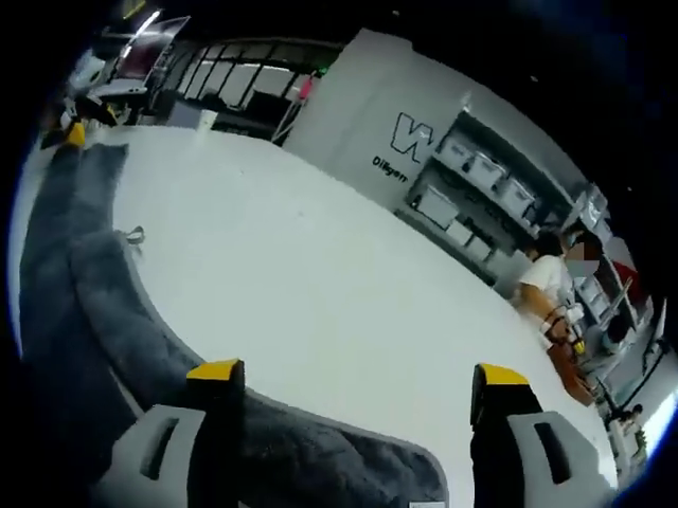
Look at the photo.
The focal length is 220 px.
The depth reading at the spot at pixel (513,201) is 156.3 cm.
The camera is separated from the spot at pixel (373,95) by 209.0 cm.
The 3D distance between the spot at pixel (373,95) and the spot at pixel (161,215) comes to 274.2 cm.
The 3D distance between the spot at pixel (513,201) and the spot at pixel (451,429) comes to 206.5 cm.
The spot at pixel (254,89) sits 300.7 cm from the camera.
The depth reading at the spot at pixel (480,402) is 6.9 cm.
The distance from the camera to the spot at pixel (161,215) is 19.7 cm.
